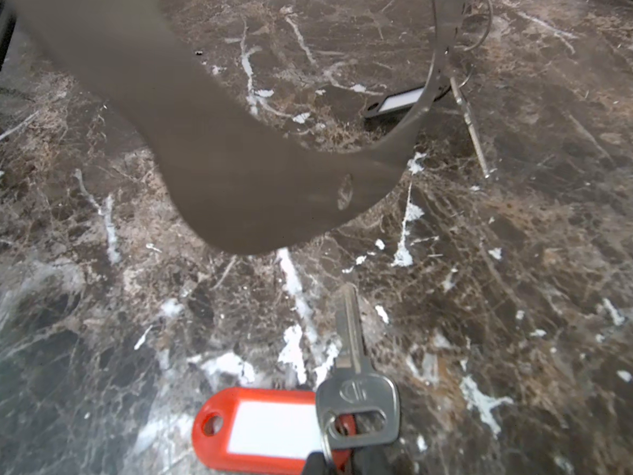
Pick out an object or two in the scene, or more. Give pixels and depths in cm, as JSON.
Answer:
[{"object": "table", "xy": [612, 279], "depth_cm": 11.4}]

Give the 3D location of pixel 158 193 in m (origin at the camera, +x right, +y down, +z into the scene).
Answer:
(-0.078, -0.020, 0.189)

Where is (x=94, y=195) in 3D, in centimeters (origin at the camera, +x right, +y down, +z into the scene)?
(-11.4, -1.9, 19.9)

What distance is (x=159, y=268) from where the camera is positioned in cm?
15.8

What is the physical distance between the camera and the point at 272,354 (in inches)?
4.82

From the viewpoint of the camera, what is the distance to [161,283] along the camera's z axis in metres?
0.15

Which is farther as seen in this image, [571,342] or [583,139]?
[583,139]

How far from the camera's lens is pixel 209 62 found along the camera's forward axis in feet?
0.90

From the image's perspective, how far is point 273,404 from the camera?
10.7 cm

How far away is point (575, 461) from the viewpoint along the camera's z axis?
0.09 m

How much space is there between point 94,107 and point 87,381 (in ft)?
0.64

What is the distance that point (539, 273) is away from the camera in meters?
0.12

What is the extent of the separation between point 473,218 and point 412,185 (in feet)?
0.10

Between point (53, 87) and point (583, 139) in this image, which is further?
point (53, 87)

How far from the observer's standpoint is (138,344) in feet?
0.45

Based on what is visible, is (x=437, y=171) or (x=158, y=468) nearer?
(x=158, y=468)

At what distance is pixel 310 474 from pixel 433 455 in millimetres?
39

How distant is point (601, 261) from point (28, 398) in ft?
0.68
